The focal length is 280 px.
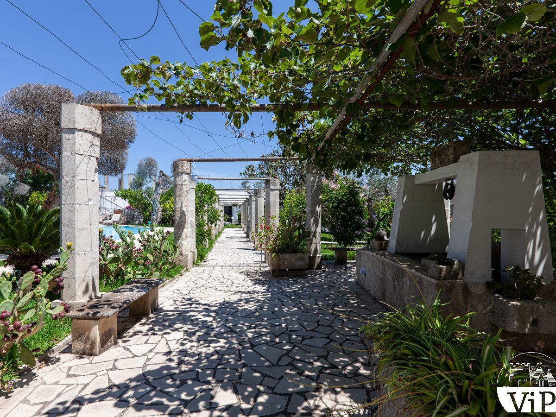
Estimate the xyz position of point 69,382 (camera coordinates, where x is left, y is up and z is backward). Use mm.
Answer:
(2058, -1714, -2684)

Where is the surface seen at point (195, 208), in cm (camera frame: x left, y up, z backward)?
(335, 1, -1114)

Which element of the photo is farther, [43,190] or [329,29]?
[43,190]

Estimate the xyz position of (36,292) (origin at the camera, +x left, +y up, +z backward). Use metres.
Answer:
(2.49, -0.86, -2.79)

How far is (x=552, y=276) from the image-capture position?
3.43 m

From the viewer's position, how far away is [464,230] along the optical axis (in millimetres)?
3571

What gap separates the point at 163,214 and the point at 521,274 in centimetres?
2470

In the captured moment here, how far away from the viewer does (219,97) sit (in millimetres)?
3538

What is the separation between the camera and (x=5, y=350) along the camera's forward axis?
2.59 metres

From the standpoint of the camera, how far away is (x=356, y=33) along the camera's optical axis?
100 inches

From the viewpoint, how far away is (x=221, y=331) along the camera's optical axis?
3937 millimetres

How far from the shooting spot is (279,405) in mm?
2413

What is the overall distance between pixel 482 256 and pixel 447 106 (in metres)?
1.88

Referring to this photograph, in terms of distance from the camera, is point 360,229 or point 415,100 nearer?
point 415,100

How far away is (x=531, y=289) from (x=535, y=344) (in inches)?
33.1

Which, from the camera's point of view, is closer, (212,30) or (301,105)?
(212,30)

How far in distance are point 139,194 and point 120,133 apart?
36.7 feet

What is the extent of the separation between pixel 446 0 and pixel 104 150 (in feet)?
64.4

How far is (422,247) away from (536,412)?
4577 mm

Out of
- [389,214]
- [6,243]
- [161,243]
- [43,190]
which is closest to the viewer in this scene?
[6,243]

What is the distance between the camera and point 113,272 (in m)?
5.64

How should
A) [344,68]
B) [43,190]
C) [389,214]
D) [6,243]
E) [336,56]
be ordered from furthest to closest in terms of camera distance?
[43,190] > [389,214] > [6,243] > [344,68] > [336,56]

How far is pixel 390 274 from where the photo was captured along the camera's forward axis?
4.67m
